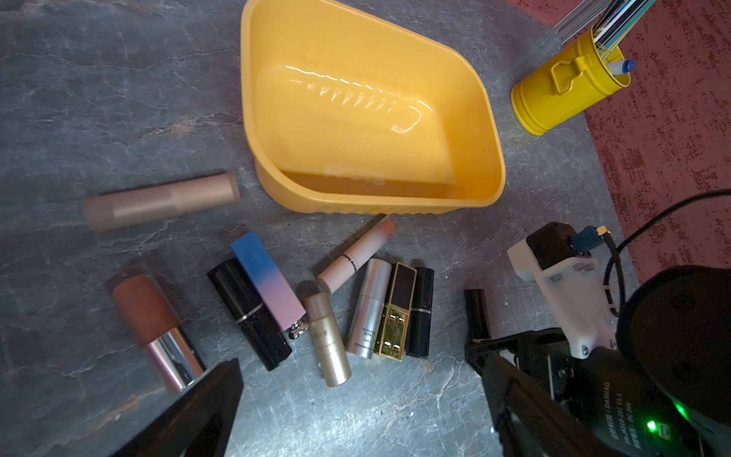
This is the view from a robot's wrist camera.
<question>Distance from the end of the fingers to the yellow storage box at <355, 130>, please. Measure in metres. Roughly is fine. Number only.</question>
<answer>0.23</answer>
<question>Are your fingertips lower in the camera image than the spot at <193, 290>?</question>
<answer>yes</answer>
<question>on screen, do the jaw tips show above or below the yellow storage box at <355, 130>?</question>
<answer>below</answer>
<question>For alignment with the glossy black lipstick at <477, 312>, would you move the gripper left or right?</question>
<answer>right</answer>
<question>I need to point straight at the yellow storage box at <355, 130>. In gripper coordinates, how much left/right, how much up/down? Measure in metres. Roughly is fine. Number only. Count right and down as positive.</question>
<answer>[-0.01, -0.05]</answer>
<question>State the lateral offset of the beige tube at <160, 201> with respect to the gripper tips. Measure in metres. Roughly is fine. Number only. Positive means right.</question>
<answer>-0.13</answer>
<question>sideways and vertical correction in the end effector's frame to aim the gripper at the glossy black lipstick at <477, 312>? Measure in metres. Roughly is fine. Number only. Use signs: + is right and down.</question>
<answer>[0.12, 0.11]</answer>
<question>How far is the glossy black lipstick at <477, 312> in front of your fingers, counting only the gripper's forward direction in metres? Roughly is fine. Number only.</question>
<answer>0.14</answer>
